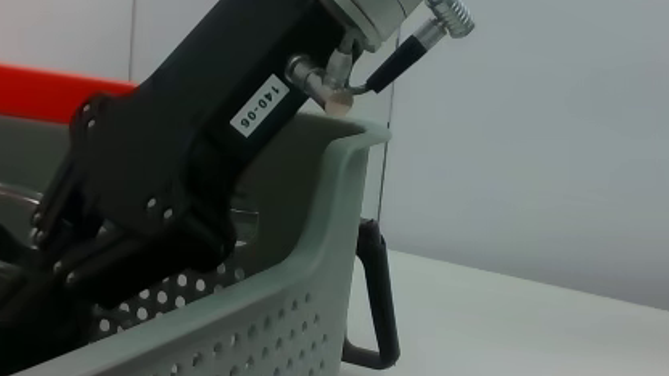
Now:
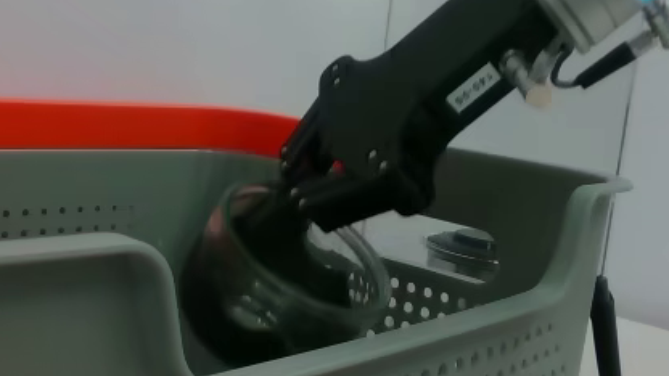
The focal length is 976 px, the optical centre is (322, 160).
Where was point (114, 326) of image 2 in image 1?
out of view
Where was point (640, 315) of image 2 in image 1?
[416, 248]
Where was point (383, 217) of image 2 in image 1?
hidden
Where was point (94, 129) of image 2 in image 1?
out of view
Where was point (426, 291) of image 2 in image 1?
hidden
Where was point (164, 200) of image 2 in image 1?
out of view
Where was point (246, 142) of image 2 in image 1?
out of view
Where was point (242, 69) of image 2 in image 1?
out of view
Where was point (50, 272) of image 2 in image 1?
out of view
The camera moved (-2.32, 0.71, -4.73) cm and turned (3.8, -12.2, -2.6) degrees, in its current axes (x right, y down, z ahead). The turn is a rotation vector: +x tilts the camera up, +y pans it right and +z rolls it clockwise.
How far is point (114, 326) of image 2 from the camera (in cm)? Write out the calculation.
Same point in image 1: out of view, so can't triangulate
Estimated depth ≈ 19.7 cm
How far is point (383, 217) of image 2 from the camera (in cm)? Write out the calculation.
Same point in image 1: hidden, so can't triangulate
Estimated depth ≈ 73.2 cm
